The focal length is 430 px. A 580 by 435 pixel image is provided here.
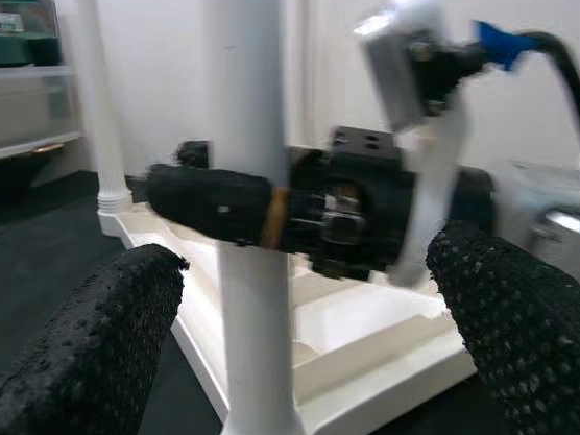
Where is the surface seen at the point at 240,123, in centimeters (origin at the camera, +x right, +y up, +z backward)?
(-1.9, 3.5, -15.8)

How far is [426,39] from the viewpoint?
0.459 ft

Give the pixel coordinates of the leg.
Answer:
(248, 313)

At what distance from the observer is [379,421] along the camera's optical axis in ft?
0.906

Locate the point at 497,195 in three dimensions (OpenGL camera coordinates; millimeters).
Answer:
(85, 9, -175)

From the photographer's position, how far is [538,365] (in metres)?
0.066

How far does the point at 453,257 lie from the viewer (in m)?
0.093

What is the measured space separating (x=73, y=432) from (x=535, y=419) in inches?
2.71

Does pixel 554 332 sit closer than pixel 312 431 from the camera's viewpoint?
Yes

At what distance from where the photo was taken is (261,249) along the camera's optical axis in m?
0.179

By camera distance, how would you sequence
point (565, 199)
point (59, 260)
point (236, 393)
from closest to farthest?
point (565, 199) < point (236, 393) < point (59, 260)

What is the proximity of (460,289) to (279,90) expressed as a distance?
0.104 m

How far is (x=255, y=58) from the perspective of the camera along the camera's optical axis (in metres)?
0.151

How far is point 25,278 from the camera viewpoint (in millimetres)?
450

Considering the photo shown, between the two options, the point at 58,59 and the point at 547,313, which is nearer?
the point at 547,313

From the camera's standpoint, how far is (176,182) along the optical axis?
0.155 metres

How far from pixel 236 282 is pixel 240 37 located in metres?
0.100
